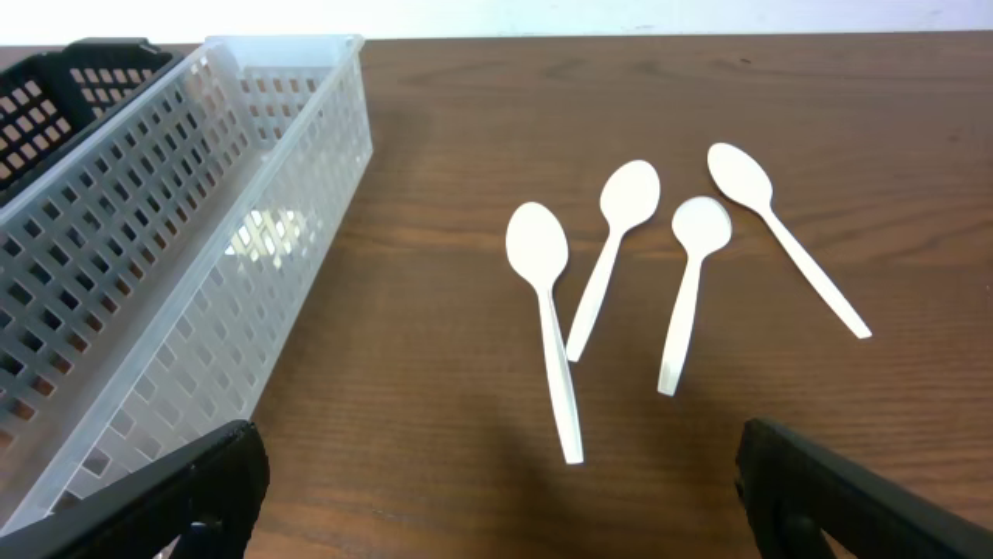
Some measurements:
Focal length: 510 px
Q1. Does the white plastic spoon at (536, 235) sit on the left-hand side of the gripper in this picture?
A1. no

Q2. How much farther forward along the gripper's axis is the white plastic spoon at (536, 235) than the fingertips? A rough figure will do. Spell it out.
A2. two hundred forty-three millimetres

